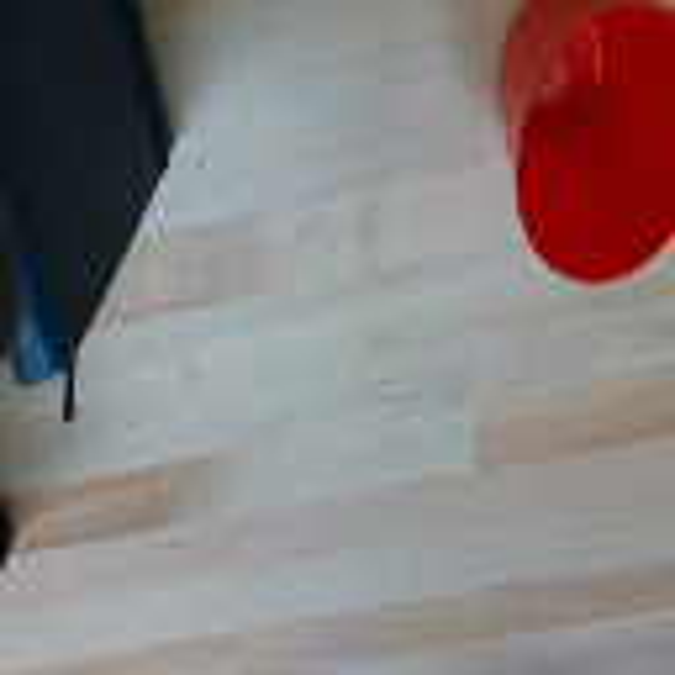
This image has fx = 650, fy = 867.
**In terms of distance to the camera, which is greater: point [556, 150] or point [145, 440]?**
point [145, 440]

**In terms of distance to the camera, which is greater: point [255, 229] or point [282, 598]?**
point [282, 598]

**In terms of distance to the camera, which is greater: point [261, 456] or point [266, 234]?**
point [261, 456]

**Estimate depth: point [471, 408]. A rough figure will do.**
39 centimeters

